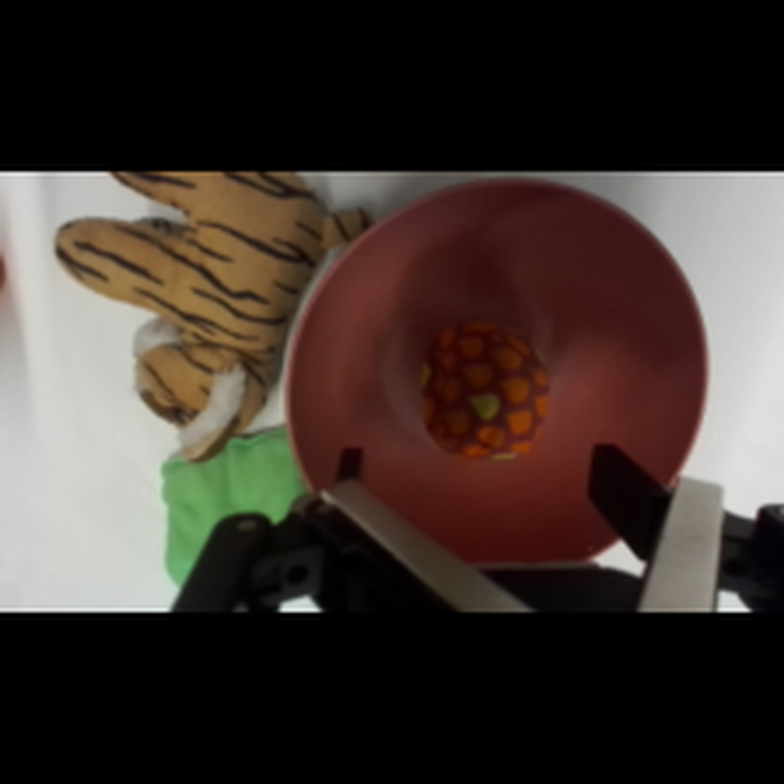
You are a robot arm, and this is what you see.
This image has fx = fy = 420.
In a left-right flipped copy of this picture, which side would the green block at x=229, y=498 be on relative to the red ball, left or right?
Right.
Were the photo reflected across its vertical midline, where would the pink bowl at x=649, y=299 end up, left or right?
Left.
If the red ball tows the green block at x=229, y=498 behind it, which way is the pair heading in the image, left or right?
Right.
